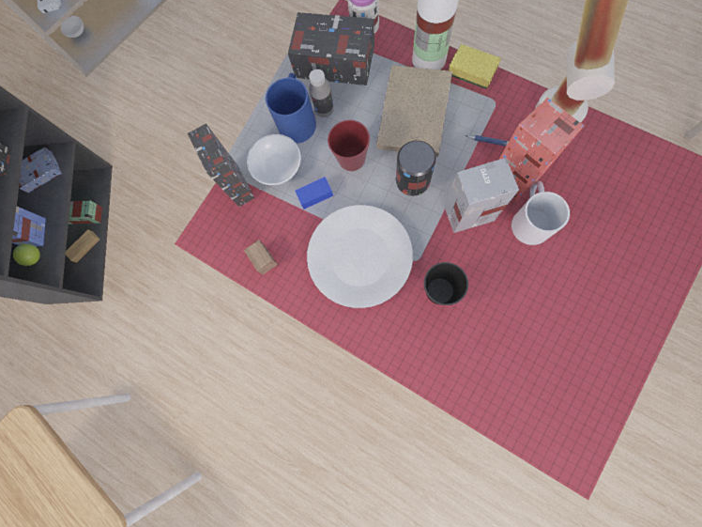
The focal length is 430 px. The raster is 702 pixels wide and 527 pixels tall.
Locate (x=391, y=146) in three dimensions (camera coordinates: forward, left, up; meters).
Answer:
(0.925, -0.087, 0.253)

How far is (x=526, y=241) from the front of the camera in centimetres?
86.9

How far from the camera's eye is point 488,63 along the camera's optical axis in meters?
0.94

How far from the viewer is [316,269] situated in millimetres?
883

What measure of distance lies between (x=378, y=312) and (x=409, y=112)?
44.0cm

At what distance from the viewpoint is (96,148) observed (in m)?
1.74

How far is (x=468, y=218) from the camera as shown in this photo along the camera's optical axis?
0.81 metres

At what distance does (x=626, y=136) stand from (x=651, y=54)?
1.05 m

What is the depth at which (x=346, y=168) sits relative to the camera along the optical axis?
92.6 cm

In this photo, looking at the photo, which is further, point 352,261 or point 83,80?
point 83,80

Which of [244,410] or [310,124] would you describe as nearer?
[310,124]

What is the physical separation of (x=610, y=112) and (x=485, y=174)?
1201 mm

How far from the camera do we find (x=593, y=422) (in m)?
0.80

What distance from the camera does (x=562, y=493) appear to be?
1.34 metres

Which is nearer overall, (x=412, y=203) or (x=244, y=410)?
(x=412, y=203)

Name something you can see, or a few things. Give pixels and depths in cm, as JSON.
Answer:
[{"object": "box", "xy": [332, 47], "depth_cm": 91.6}, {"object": "mug", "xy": [288, 102], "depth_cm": 95.4}, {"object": "bowl", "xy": [273, 160], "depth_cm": 95.7}]

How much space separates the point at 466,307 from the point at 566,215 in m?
0.25

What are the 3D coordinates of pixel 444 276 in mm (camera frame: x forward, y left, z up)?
(857, -186, -26)
